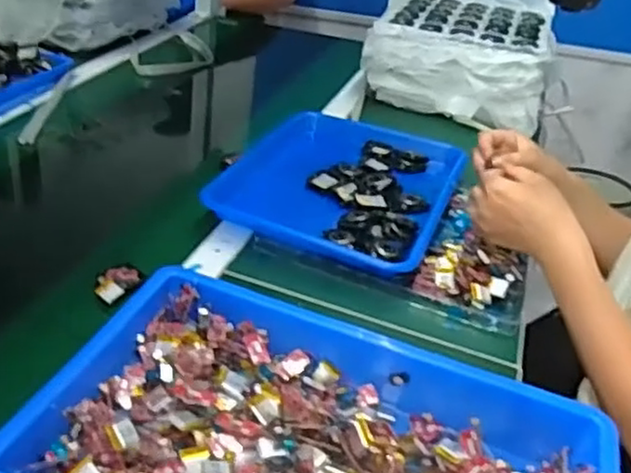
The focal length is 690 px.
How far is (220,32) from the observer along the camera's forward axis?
181.6 centimetres

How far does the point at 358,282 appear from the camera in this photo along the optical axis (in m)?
0.712

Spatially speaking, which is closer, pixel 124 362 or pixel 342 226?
pixel 124 362

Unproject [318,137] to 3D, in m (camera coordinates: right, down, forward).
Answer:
(0.003, -0.142, 0.976)

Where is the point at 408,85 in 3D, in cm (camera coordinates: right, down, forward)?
(14.7, -24.0, 109.5)

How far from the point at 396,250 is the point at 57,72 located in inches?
26.55

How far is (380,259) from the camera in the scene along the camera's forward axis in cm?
71.5

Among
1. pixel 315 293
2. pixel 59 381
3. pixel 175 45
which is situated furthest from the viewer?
pixel 175 45

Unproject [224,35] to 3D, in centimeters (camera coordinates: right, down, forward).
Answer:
(-24.8, -54.9, 182.7)

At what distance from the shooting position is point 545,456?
21.62 inches

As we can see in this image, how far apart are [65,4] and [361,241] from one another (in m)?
0.728

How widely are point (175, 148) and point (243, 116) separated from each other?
9.16 inches

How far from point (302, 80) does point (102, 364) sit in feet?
4.442

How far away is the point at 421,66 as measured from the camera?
42.56 inches

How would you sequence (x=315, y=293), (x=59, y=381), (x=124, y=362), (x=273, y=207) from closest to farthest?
(x=59, y=381) < (x=124, y=362) < (x=315, y=293) < (x=273, y=207)

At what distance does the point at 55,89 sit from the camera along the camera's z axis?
102.8 cm

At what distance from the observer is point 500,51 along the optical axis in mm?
1058

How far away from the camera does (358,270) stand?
71.5 centimetres

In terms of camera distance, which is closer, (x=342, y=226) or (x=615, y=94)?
(x=342, y=226)

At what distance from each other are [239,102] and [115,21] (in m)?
0.837

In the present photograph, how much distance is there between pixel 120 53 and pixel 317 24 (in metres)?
1.071

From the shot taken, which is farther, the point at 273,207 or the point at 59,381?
the point at 273,207

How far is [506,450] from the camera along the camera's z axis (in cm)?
55.8
